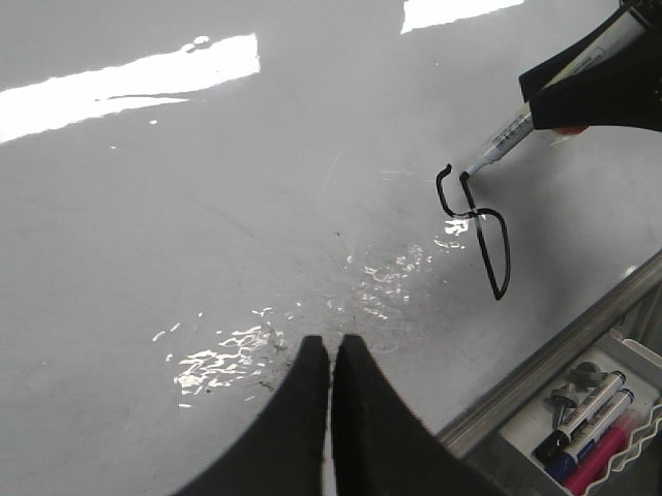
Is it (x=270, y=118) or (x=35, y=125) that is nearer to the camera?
(x=35, y=125)

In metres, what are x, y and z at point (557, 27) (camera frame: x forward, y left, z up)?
(0.391, -0.171, 0.152)

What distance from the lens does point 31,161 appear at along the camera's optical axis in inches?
8.15

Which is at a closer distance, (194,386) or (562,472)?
(194,386)

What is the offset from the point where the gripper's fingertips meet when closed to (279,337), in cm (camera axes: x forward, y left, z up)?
(12.0, 2.4, -1.8)

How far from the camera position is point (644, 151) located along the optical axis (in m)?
0.46

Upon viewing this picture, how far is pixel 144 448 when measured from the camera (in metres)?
0.20

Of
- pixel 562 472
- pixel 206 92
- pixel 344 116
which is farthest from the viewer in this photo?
pixel 562 472

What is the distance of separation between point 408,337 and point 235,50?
173 mm

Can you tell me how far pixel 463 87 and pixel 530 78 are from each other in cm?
4.3

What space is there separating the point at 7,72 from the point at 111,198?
6.5 cm

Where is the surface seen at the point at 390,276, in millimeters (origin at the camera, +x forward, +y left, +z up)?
(272, -31, -26)

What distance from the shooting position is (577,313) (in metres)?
0.36

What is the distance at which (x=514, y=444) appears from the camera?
45.8 cm

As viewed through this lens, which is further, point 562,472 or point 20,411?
point 562,472

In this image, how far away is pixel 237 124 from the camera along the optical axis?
9.89 inches

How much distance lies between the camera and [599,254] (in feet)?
1.27

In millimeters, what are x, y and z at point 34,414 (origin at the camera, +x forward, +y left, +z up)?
(188, 108, -68)

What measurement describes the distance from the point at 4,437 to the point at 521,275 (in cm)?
29.1

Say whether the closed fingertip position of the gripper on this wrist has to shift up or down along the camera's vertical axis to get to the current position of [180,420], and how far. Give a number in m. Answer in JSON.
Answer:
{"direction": "down", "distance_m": 0.045}

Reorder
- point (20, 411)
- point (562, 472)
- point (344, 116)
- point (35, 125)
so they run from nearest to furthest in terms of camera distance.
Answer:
point (20, 411), point (35, 125), point (344, 116), point (562, 472)

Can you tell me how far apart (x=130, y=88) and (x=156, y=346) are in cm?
11.5

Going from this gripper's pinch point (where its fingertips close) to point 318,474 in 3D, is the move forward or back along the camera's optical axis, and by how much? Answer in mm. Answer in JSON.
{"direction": "back", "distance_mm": 51}

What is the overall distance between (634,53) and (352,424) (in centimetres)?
25.8

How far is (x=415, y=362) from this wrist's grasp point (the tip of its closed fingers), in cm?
16.2

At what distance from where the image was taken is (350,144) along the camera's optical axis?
0.28 metres

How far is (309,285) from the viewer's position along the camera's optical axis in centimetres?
24.9
